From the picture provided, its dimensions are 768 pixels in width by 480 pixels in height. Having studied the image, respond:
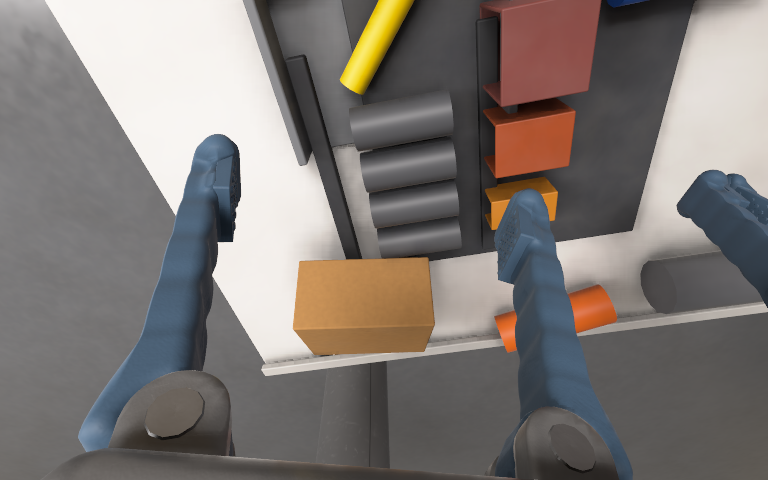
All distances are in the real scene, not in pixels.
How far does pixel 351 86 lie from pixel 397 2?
2.54 inches

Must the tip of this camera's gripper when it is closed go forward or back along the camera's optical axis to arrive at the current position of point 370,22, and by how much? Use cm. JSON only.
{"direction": "forward", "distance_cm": 8.6}

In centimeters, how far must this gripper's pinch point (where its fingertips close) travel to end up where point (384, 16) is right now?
15.6

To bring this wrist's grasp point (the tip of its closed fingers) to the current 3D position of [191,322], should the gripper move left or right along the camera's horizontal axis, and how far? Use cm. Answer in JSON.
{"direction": "left", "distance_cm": 4.2}

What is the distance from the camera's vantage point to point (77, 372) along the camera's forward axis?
1.77 m

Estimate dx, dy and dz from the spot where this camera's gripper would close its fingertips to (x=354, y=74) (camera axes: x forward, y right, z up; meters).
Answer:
(0.102, -0.019, 0.103)

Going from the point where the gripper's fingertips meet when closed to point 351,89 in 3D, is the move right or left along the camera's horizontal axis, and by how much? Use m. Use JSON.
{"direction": "left", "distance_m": 0.022}

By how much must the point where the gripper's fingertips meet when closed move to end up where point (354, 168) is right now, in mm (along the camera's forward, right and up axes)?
(182, -26, 47)

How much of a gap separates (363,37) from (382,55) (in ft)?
0.06

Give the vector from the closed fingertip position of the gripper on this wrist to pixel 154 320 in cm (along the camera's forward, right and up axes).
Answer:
(-9.3, -4.8, -4.1)

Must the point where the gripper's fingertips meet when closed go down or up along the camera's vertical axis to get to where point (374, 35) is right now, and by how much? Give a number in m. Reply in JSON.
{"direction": "up", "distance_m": 0.124}

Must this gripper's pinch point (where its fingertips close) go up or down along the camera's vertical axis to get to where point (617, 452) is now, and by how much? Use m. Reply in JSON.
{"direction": "down", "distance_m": 0.068}

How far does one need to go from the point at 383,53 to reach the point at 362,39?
0.02m

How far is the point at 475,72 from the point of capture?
0.30 m

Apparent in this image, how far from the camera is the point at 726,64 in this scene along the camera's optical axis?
308mm

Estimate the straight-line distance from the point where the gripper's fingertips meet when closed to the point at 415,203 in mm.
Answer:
159

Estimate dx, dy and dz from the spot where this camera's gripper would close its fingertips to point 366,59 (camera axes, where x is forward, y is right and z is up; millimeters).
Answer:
(95, -10, 111)

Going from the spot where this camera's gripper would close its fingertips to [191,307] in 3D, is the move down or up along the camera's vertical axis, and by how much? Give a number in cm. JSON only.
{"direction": "down", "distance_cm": 3.9}

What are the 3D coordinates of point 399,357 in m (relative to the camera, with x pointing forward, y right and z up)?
(0.509, 0.022, -0.164)

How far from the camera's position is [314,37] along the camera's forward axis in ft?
0.93
